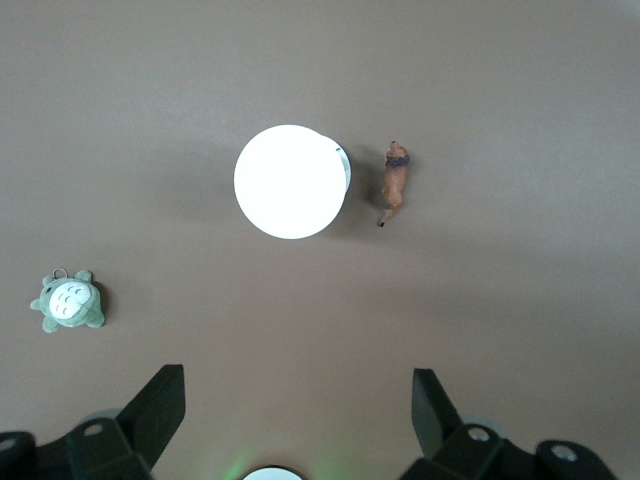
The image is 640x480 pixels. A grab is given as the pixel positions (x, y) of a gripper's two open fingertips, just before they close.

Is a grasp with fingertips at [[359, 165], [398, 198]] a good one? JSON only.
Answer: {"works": false, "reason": "finger_hits_object"}

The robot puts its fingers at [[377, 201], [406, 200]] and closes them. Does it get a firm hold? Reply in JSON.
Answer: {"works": true}

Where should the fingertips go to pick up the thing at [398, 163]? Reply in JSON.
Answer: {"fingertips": [[378, 176], [411, 177]]}

